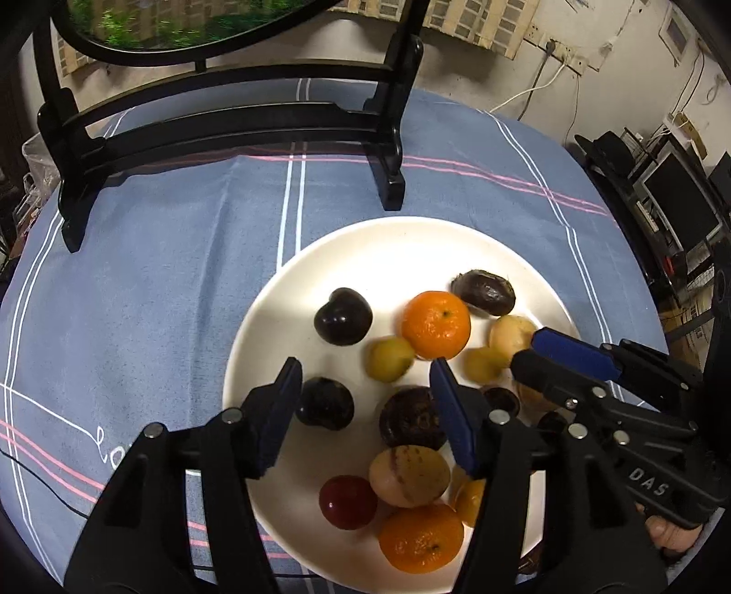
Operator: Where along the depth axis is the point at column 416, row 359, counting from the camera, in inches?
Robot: Depth: 7 inches.
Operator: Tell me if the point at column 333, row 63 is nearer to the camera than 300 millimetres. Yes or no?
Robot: yes
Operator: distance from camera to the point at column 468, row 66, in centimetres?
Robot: Close to 65 centimetres.
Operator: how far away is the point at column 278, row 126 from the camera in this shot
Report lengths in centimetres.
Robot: Around 22 centimetres.
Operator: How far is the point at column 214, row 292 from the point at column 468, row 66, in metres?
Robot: Approximately 0.98 metres.
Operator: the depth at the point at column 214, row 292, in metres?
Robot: About 0.18 metres.
